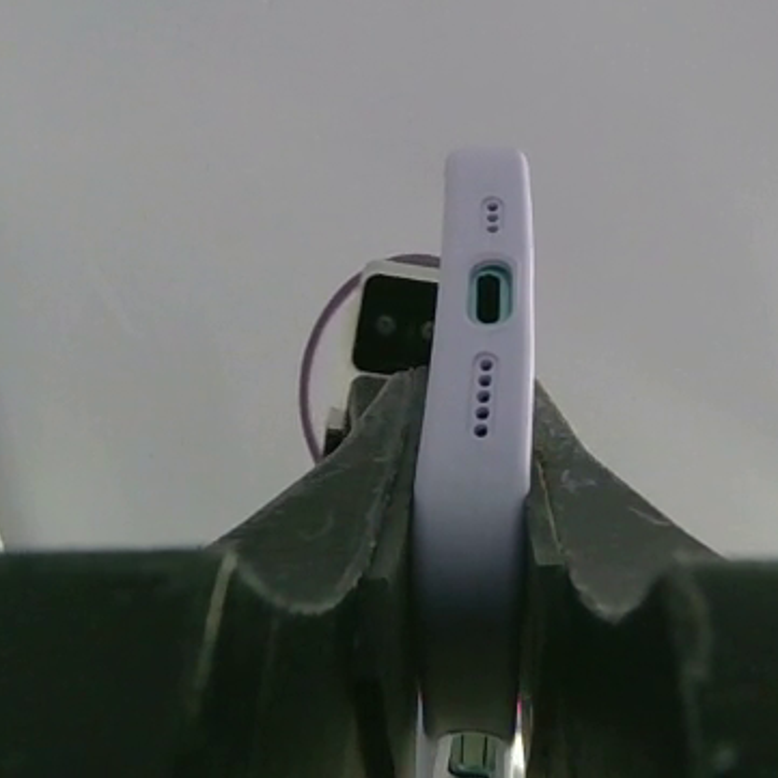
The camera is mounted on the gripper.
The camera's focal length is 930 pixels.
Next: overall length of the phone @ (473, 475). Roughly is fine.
About 3 in.
